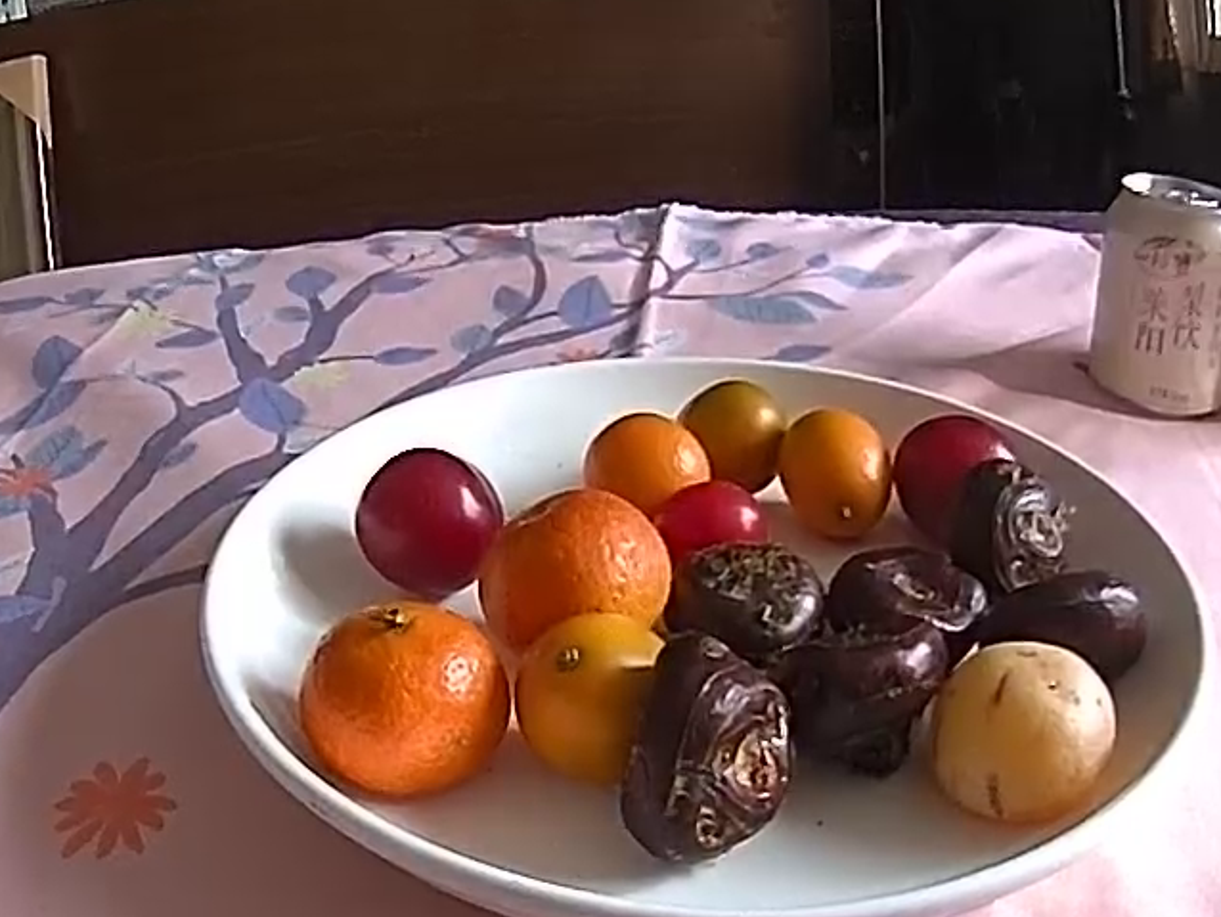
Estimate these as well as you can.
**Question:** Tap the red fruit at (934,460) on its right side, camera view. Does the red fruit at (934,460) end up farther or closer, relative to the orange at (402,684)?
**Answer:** Closer

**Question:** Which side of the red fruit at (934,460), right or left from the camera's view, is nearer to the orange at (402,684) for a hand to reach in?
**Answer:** Left

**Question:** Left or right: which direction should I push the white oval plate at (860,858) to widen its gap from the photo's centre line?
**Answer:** Right

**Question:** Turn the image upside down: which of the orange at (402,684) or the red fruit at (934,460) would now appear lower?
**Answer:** The red fruit

